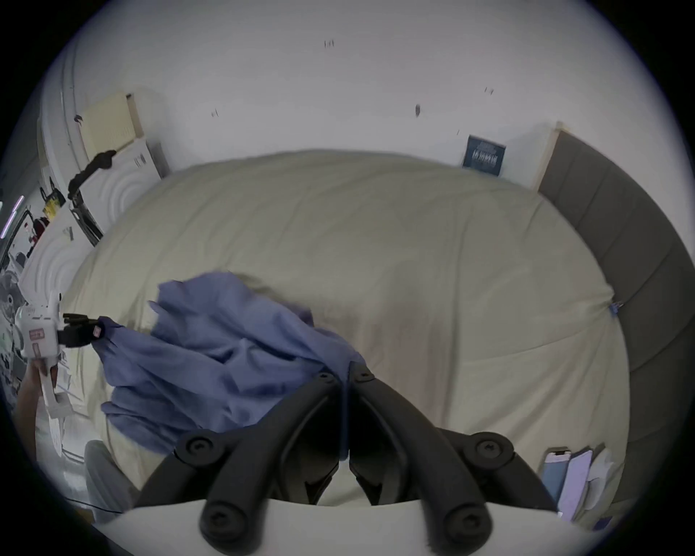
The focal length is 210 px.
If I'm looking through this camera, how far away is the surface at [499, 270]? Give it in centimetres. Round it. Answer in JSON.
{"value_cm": 30}
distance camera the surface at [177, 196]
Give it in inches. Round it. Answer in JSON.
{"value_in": 24}
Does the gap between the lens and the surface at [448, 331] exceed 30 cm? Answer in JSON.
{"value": false}
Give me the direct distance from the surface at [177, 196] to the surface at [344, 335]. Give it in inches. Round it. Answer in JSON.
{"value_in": 34}
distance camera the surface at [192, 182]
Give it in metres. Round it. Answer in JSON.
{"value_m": 0.67}
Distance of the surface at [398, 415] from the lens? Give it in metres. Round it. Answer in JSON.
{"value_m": 0.06}
